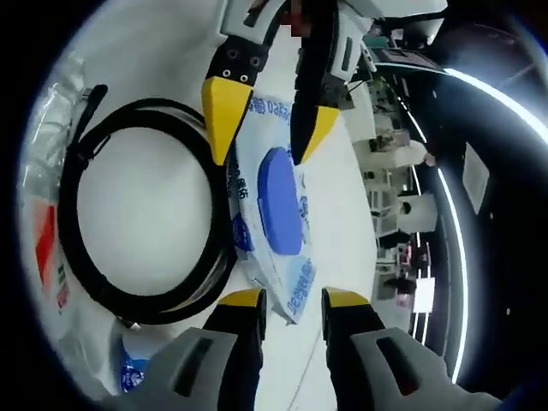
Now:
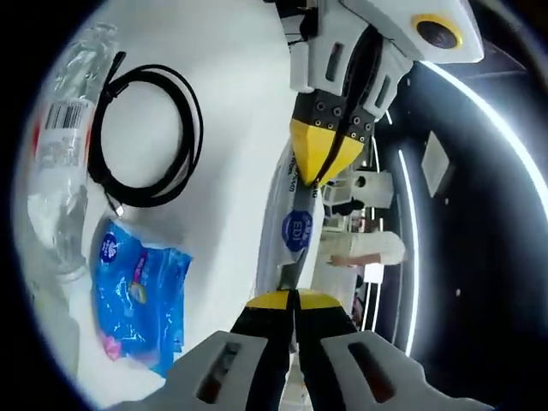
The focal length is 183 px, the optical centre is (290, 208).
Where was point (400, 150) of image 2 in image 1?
[439, 168]
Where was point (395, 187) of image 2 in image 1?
[438, 207]
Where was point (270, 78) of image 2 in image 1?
hidden
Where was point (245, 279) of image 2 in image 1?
[301, 355]
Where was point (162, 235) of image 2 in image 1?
hidden
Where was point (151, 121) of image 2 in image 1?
[151, 193]
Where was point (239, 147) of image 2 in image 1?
hidden
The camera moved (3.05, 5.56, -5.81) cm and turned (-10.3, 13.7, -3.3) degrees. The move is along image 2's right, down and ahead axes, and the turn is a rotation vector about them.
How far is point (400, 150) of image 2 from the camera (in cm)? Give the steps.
Same point in image 1: (439, 168)
Lens distortion: too large to triangulate
Depth by eye ≈ 408.4 cm
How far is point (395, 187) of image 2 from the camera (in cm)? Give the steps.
Same point in image 1: (438, 207)
Lens distortion: too large to triangulate
Depth by eye ≈ 429.4 cm
